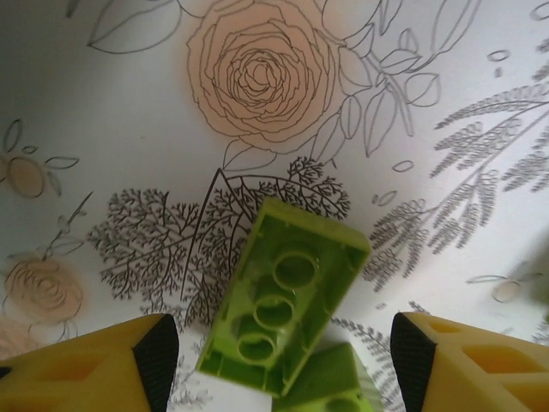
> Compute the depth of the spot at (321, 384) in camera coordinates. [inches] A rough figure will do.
~4 inches
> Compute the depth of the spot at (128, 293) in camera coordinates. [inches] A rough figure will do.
~5 inches
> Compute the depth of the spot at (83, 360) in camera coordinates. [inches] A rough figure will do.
~3 inches
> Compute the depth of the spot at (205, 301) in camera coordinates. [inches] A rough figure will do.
~5 inches
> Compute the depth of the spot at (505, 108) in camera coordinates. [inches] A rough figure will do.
~3 inches
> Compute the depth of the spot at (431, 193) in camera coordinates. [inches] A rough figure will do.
~4 inches
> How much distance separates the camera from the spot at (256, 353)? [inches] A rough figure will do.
~4 inches
